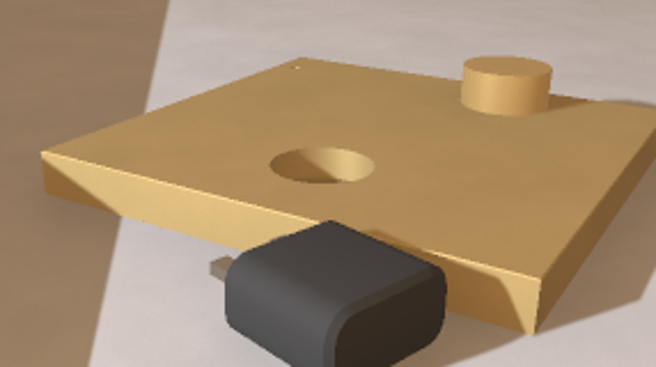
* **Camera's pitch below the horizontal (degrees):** 21°
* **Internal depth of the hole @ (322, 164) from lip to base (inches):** 0.5 inches
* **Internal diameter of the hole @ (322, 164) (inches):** 1.5 inches
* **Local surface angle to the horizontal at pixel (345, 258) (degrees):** 0°
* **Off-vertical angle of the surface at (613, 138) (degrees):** 90°
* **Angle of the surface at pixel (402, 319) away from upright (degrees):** 0°
